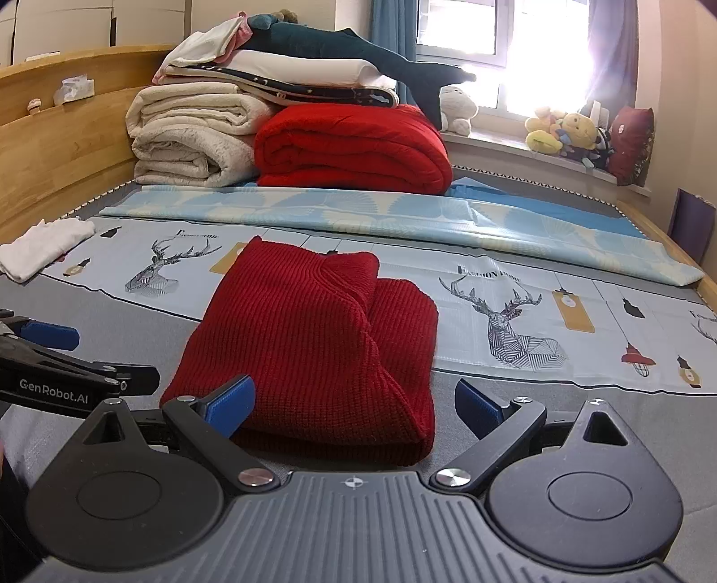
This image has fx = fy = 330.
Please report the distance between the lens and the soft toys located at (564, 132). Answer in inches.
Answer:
43.9 in
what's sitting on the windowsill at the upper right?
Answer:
stuffed toys and a red cushion
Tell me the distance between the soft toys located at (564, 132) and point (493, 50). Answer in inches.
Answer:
38.3 in
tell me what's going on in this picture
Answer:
a black robot gripper is facing a piece of folded red knitwear on a bed in a bright room.
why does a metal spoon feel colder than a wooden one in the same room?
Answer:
metal conducts heat away from your hand faster than wood does.
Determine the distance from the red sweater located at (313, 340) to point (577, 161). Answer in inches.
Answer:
57.9 in
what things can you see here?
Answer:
there's a folded red knit garment, a deer-print sheet, rolled and folded bedding, some soft toys, curtains, a window and a black gripper.
